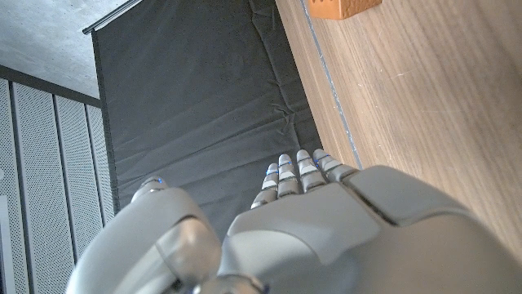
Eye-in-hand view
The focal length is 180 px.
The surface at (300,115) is 3.9 centimetres above the tabletop.
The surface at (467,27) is 0.0 centimetres above the tabletop.
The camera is 12.5 centimetres above the tabletop.
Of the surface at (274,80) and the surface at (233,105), the surface at (233,105) is higher.
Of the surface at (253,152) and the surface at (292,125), the surface at (253,152) is higher.
